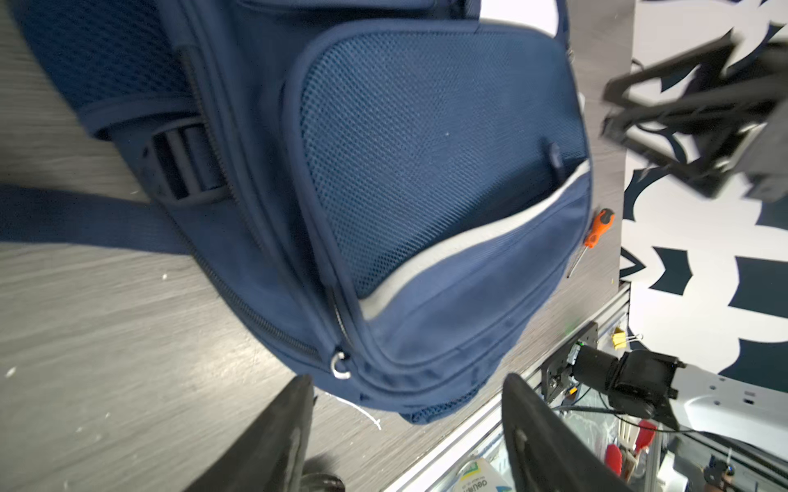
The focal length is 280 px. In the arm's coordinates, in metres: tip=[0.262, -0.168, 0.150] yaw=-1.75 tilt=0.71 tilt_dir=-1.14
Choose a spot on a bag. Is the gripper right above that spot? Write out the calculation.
Bag: at (354, 146)
Spot straight below the gripper: (350, 354)
Error right in the picture ~ 0.001 m
Error up in the picture ~ 0.085 m
Picture right, in the arm's axes = (cos(yaw), sin(yaw)) = (cos(-1.75), sin(-1.75)) = (-0.178, -0.984)
Picture up, in the arm's axes = (-sin(yaw), cos(yaw)) = (0.984, -0.178)
Move = error right * picture right + error up * picture up = 0.001 * (-0.178, -0.984) + 0.085 * (0.984, -0.178) = (0.083, -0.016) m
Target = tip + move = (0.262, -0.168) + (0.083, -0.016) = (0.345, -0.184) m
Distance to move = sqrt(0.083**2 + (-0.016)**2) = 0.085 m
Lined up (within 0.02 m)? 0.085 >= 0.02, so no
